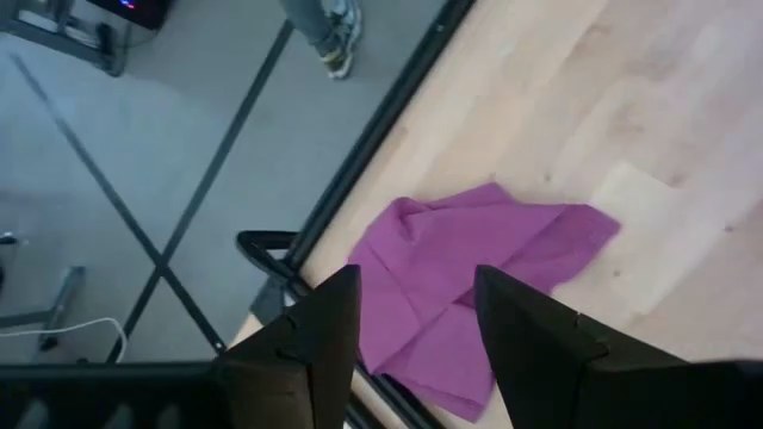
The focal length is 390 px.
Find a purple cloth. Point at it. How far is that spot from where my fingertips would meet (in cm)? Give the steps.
Where the fingertips would meet: at (420, 286), depth ≈ 11.0 cm
Purple cloth: at (427, 242), depth ≈ 37.3 cm
Forward = object depth − fingertip depth = 37.3 − 11.0 = 26.3 cm
Right of the fingertips ≈ 3.1 cm
Down from the fingertips ≈ 0.4 cm
Total distance = √(forward² + right² + down²) = √(26.3² + 3.1² + 0.4²) = 26.5 cm
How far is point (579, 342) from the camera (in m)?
0.063
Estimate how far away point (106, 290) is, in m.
2.176
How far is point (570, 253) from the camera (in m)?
0.337
